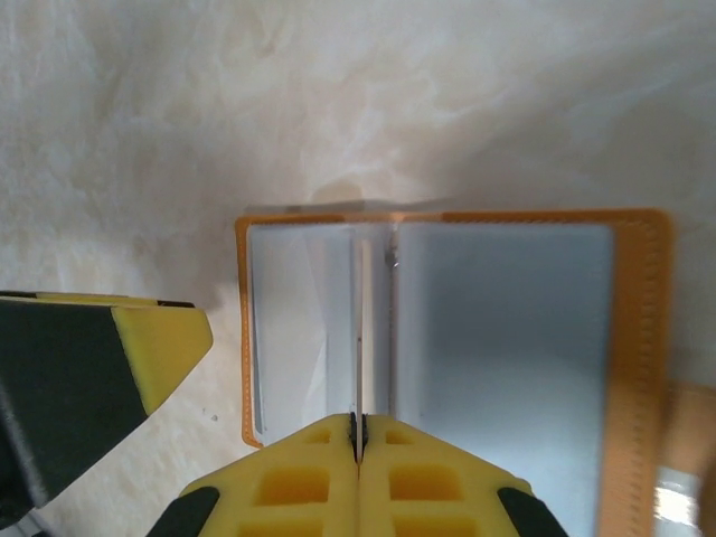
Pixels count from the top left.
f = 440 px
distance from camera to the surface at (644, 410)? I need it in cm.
10.9 centimeters
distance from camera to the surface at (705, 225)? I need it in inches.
4.0 inches
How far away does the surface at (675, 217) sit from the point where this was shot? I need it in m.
0.105 meters
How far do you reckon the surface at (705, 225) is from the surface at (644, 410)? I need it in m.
0.047 meters
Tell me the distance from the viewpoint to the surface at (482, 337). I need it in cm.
13.2 centimeters
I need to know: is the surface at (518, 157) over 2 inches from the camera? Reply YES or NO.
YES
